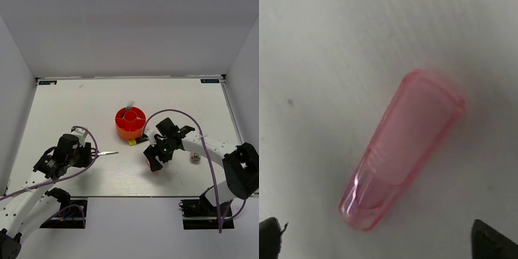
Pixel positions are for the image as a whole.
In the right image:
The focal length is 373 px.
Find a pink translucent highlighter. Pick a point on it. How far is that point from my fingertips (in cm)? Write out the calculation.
Where the fingertips would meet: pixel (374, 227), depth ≈ 14.9 cm
Pink translucent highlighter: pixel (404, 147), depth ≈ 15.5 cm
Forward = object depth - fingertip depth = 15.5 - 14.9 = 0.6 cm
Right of the fingertips ≈ 1.2 cm
Down from the fingertips ≈ -3.3 cm
Distance = √(forward² + right² + down²) = √(0.6² + 1.2² + (-3.3)²) = 3.6 cm
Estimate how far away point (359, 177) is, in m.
0.171
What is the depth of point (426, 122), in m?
0.148
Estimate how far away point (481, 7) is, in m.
0.133
